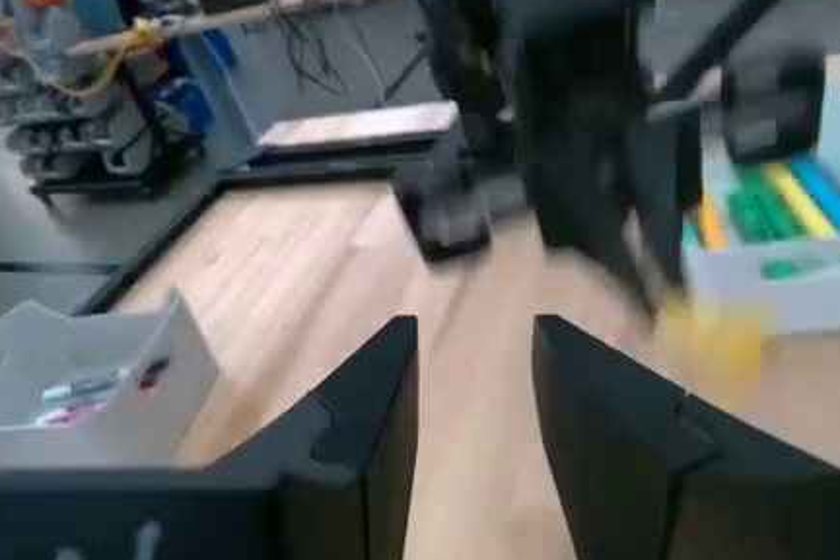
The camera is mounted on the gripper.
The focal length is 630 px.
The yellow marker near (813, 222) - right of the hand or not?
Yep.
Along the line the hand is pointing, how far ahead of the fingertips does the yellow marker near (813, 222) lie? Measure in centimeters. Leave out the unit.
32.5
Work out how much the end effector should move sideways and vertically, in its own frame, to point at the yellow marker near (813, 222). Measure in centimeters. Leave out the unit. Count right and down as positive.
(26.5, 8.5)
